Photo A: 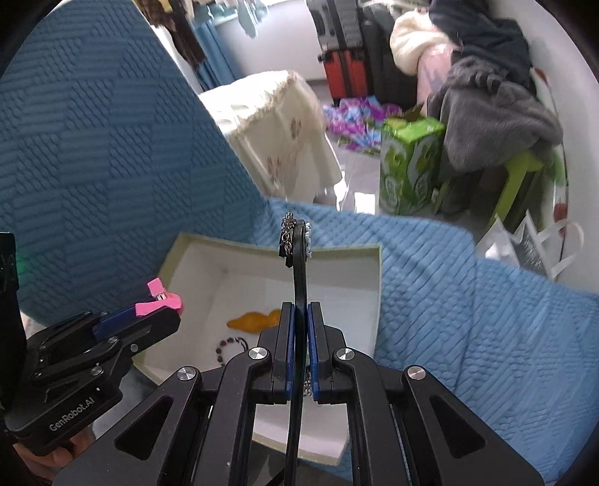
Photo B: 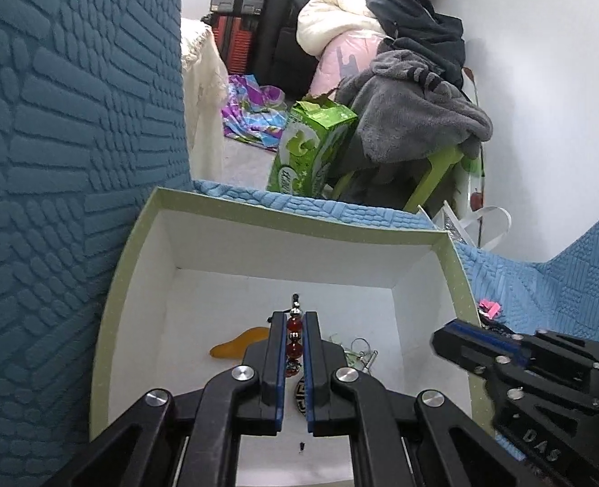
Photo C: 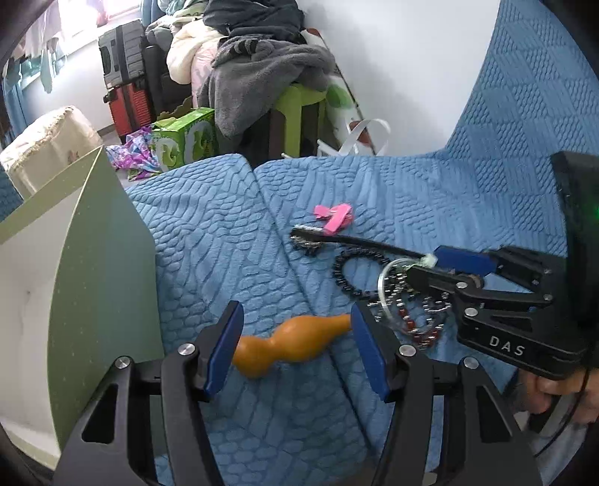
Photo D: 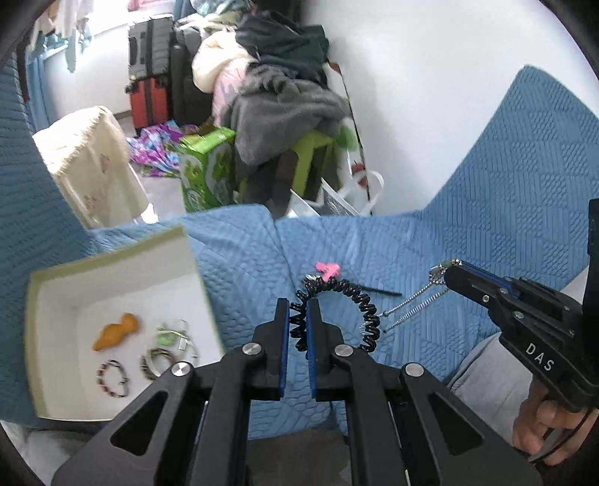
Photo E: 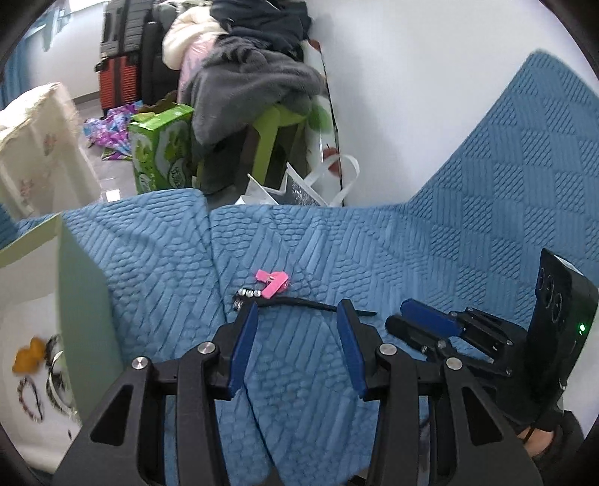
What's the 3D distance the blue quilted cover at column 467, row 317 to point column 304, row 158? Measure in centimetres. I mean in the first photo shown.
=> 56 cm
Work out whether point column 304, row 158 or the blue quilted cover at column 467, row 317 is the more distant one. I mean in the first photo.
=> point column 304, row 158
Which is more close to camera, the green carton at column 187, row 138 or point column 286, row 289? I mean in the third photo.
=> point column 286, row 289
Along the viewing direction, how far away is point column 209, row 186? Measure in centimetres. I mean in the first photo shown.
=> 30 cm
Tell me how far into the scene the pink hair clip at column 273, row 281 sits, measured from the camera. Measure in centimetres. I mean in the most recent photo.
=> 24 cm
